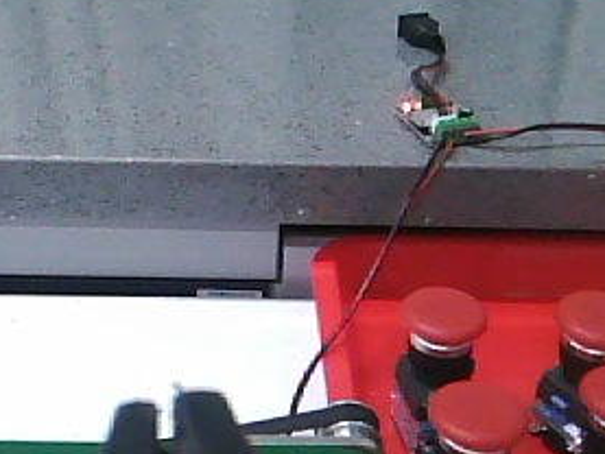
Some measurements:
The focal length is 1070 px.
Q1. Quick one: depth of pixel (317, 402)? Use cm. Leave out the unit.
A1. 55.7

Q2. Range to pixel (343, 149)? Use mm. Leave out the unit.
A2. 590

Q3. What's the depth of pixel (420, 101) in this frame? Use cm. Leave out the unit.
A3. 62.6

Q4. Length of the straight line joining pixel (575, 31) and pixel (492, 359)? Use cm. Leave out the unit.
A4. 26.5

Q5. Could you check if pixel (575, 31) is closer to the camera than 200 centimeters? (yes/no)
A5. Yes

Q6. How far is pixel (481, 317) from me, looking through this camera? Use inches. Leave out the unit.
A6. 19.5

